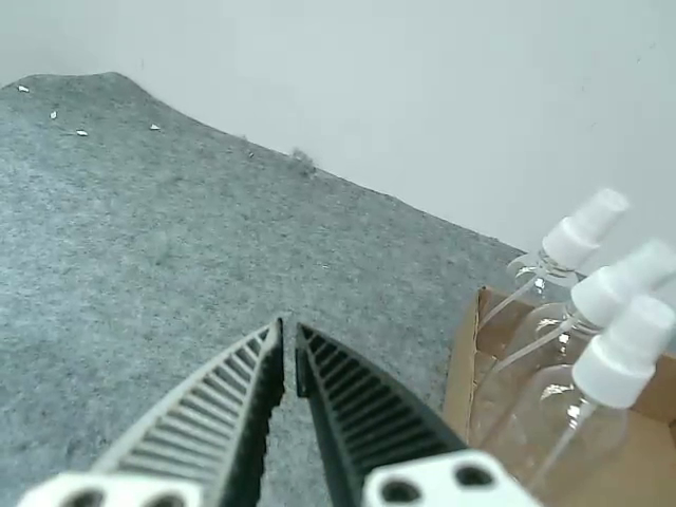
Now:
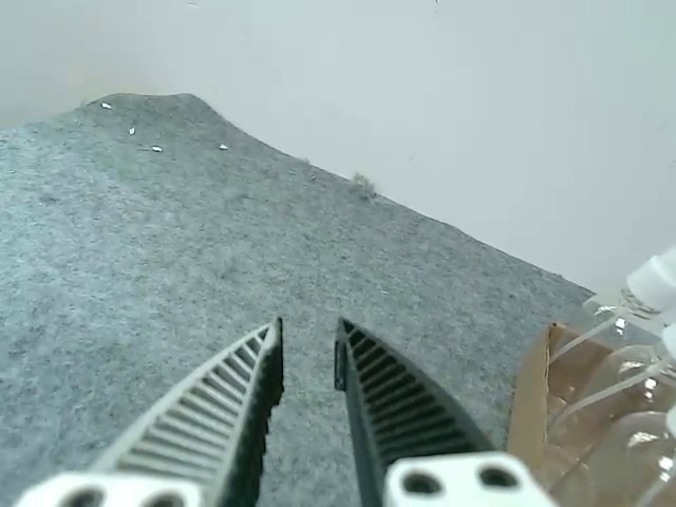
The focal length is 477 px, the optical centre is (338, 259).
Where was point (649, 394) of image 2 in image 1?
[562, 348]
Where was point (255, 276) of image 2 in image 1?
[192, 260]
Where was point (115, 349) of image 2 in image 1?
[44, 346]
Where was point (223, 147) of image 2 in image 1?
[154, 127]
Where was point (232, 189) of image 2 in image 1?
[166, 172]
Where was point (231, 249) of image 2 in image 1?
[166, 234]
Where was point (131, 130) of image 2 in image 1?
[52, 114]
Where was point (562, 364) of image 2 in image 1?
[492, 325]
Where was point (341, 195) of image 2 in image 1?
[280, 172]
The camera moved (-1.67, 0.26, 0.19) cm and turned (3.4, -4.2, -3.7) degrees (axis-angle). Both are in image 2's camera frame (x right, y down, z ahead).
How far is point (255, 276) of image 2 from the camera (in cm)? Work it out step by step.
Same point in image 1: (192, 260)
Lens distortion: small
Corrected for the turn = (192, 260) rotated by (-3.4, 4.2, 3.7) degrees = (229, 280)
Parallax in x = 229 - 255 = -26 px
Pixels from centre = 229 - 338 = -109 px
Depth = (focal length · move right - pixels from centre · move ahead) / parallax = (477 · (-1.67) - (-109) · 0.19) / (-26) = (-796.59 - (-20.71)) / (-26) = -775.88 / (-26) = 29.8 cm
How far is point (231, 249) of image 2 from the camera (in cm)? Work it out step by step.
Same point in image 1: (166, 234)
Lens distortion: small
Corrected for the turn = (166, 234) rotated by (-3.4, 4.2, 3.7) degrees = (206, 253)
Parallax in x = 206 - 231 = -25 px
Pixels from centre = 206 - 338 = -132 px
Depth = (focal length · move right - pixels from centre · move ahead) / parallax = (477 · (-1.67) - (-132) · 0.19) / (-25) = (-796.59 - (-25.08)) / (-25) = -771.51 / (-25) = 30.9 cm
